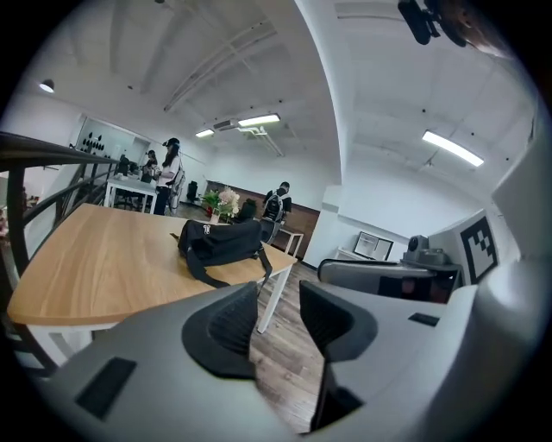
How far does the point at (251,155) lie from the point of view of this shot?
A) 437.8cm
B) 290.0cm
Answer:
A
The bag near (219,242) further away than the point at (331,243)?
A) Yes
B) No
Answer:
B
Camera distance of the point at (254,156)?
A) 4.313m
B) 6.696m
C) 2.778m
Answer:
A
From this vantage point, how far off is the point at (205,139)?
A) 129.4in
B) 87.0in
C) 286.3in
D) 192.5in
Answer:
D
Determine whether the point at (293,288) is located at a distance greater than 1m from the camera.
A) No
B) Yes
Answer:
B
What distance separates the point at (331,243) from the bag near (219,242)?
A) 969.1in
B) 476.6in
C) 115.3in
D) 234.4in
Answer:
C
